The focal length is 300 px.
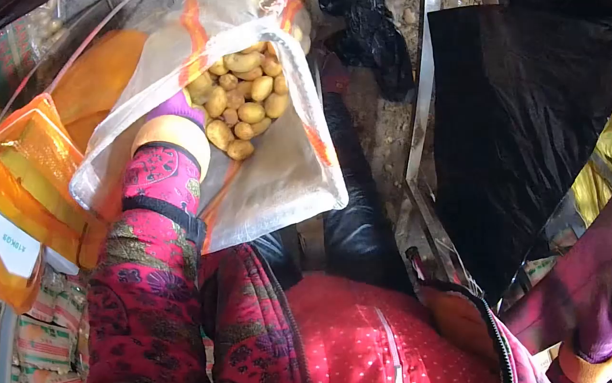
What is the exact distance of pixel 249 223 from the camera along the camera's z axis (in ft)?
1.151

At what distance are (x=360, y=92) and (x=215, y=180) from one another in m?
0.584

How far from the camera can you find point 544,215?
0.951 feet

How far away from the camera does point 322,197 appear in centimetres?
30.0

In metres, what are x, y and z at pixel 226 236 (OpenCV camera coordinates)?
(-0.102, 0.059, 0.367)

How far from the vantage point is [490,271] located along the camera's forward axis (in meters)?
0.423

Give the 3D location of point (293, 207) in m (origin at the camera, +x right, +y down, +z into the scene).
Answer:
(-0.013, 0.017, 0.319)

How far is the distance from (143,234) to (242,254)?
0.505ft

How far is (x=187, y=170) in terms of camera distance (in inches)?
12.62

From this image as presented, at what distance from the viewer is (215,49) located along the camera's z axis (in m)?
0.204

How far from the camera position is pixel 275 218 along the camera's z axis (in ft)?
1.094

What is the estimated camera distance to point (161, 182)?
0.946 feet

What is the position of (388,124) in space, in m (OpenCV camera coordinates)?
(0.297, -0.242, 1.019)

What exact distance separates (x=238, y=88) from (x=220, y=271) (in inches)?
12.97

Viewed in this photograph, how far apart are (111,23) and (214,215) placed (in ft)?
2.319

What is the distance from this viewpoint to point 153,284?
228mm
